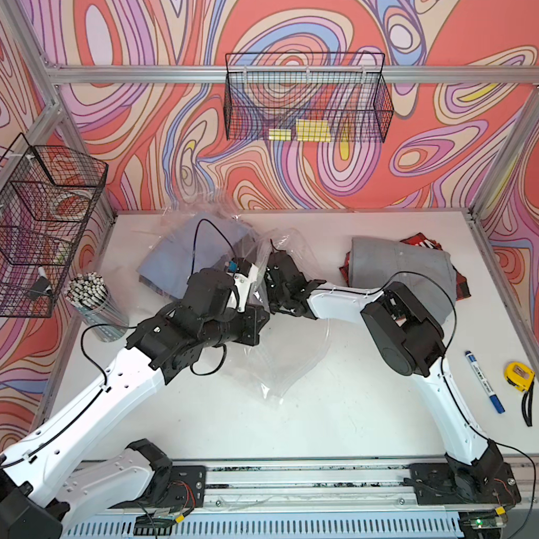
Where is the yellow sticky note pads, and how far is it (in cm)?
(306, 132), 84.7 cm
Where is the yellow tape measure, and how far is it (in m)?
(517, 374), 0.869 m
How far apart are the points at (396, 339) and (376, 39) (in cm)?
69.0
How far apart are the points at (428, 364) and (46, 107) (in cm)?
101.5
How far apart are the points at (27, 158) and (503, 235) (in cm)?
125.3
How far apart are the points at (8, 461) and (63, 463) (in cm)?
5.3
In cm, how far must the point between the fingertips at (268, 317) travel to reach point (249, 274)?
11.5
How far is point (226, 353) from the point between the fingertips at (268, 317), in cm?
12.2
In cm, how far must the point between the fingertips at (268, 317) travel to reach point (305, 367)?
16.3
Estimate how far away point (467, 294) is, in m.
1.017
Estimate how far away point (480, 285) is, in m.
1.067
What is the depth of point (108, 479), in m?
0.555
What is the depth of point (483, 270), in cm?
109.7
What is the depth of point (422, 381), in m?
0.612
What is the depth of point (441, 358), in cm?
61.6
